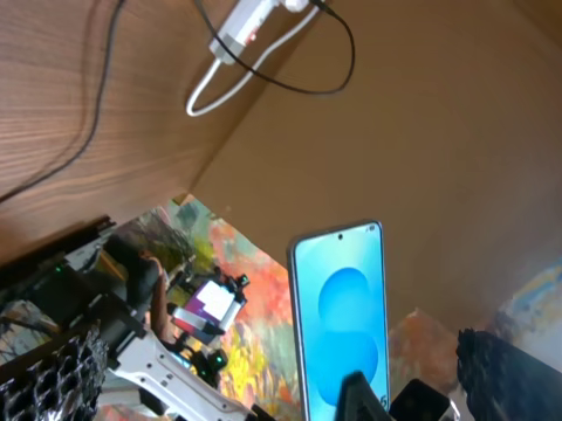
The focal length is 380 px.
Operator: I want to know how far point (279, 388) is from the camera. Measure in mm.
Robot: ~2855 mm
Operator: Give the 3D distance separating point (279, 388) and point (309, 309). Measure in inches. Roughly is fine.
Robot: ~115 in
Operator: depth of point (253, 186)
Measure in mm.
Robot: ~960 mm
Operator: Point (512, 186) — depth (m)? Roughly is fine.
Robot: ~0.82 m
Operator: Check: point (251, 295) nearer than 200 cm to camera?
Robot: No
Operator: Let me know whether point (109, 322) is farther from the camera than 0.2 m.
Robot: Yes
